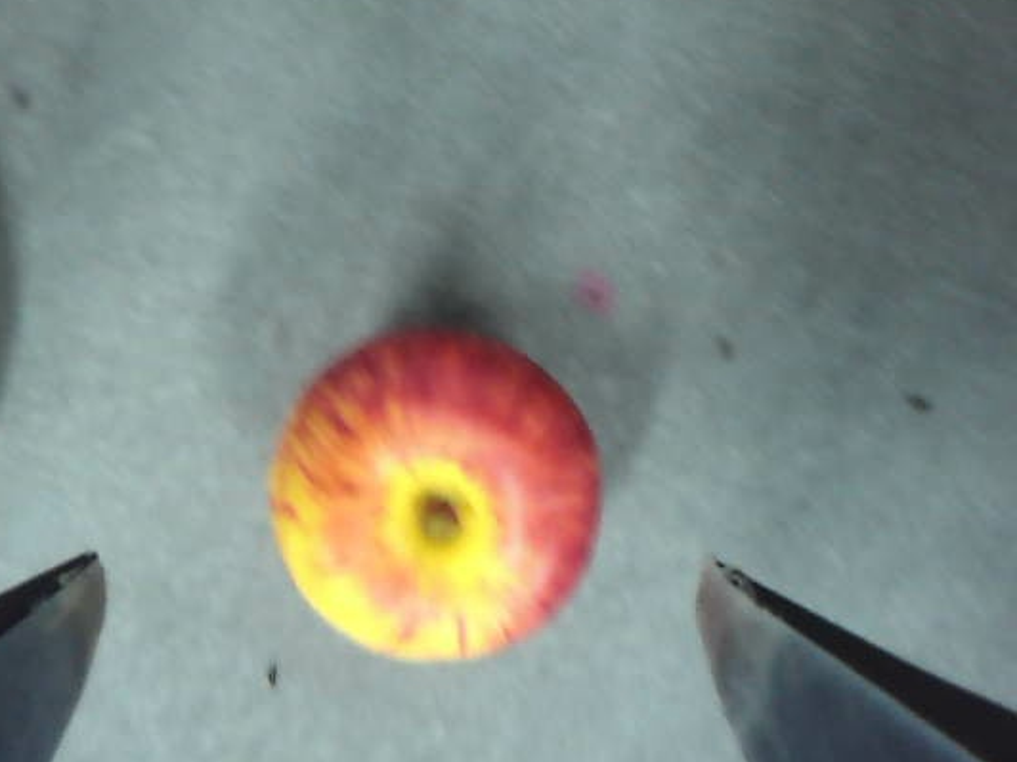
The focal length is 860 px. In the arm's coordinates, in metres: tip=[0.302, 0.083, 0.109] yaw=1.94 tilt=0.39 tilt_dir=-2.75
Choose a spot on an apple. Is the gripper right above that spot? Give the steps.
Apple: at (436, 495)
Going straight down, the gripper lands at: (420, 544)
Offset right in the image ≈ 0.004 m
Offset up in the image ≈ 0.009 m
Image right, in the arm's axes = (cos(yaw), sin(yaw)) = (cos(1.94), sin(1.94)) = (-0.361, 0.933)
Image up, in the arm's axes = (-sin(yaw), cos(yaw)) = (-0.933, -0.361)
Move = offset right · image right + offset up · image up = 0.004 · (-0.361, 0.933) + 0.009 · (-0.933, -0.361) = (-0.010, 0.000) m
Target = tip + move = (0.302, 0.083) + (-0.010, 0.000) = (0.292, 0.083) m
Distance to move = √((-0.010)² + 0.000²) = 0.010 m
Lined up (within 0.02 m)? 0.010 < 0.02, so yes
